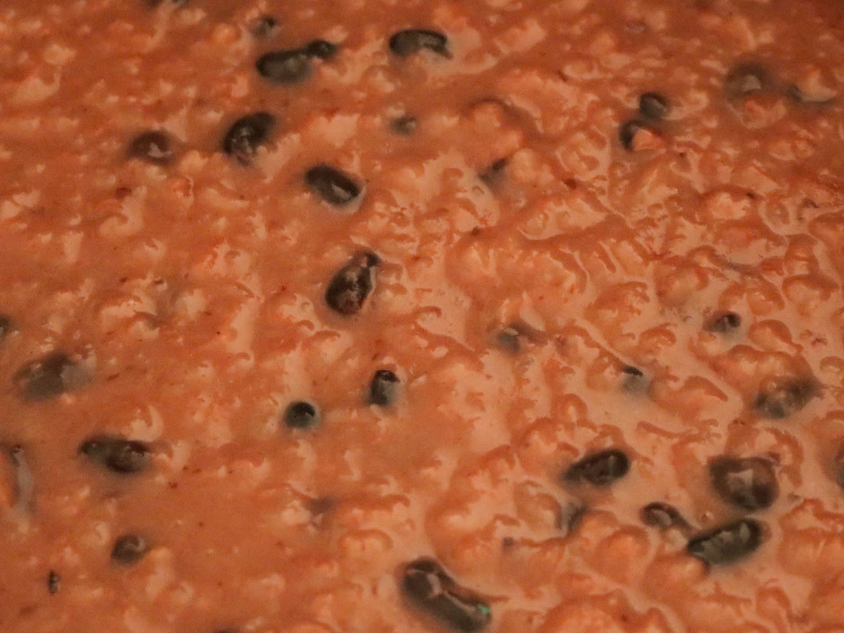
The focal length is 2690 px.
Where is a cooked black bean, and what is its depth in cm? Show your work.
Pixel: (443, 596)
Edges: (403, 567), (484, 627)
Size in pixels = √((484 - 403)² + (627 - 567)²) = 101 px
True size ≈ 1.3 cm
Depth = focal length × true size / size in pixels = 2690 × 1.3 / 101 = 34.6 cm
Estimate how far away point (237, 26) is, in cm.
40.5
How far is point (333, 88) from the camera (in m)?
0.400
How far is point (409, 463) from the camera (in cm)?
37.1
